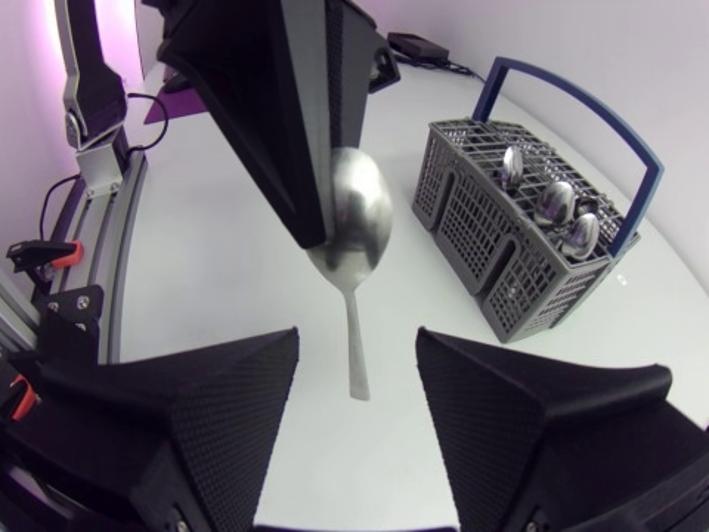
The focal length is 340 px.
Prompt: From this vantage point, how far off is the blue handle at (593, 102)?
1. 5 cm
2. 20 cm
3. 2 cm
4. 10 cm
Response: 2

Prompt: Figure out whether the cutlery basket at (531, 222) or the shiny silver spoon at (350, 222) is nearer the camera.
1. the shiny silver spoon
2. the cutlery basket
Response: 1

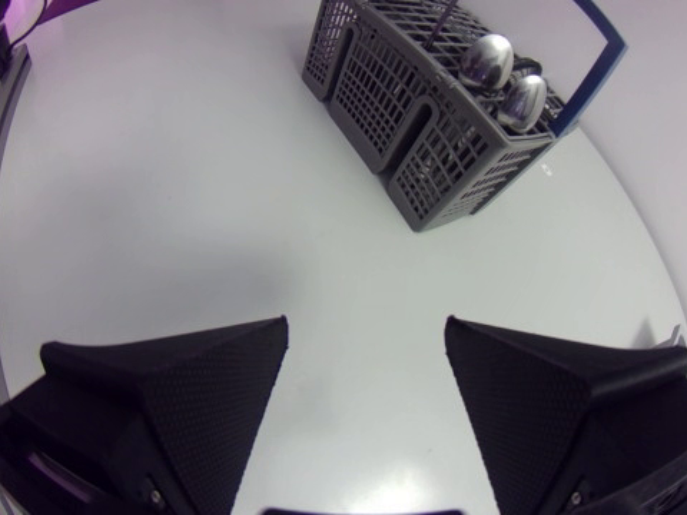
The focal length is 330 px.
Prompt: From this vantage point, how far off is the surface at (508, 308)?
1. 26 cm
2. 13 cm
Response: 1

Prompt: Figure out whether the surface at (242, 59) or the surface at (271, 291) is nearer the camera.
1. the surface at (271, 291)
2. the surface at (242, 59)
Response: 1

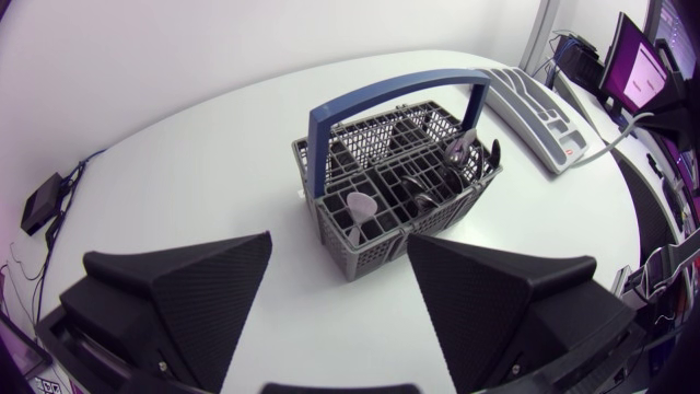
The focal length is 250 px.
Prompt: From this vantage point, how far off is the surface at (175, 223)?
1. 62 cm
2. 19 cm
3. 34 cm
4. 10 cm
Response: 3

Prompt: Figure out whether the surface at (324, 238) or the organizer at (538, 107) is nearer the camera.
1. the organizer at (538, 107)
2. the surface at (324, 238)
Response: 2

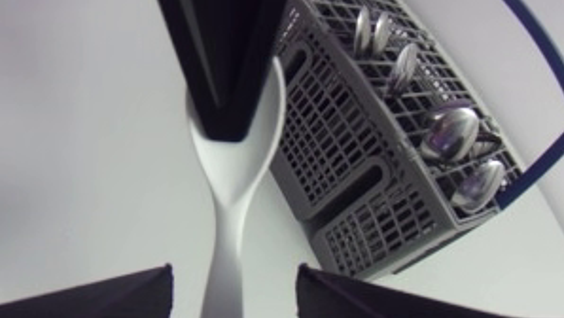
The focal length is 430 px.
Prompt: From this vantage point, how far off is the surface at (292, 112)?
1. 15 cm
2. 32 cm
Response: 2

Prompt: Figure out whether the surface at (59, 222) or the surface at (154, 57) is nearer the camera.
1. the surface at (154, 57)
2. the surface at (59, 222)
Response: 2

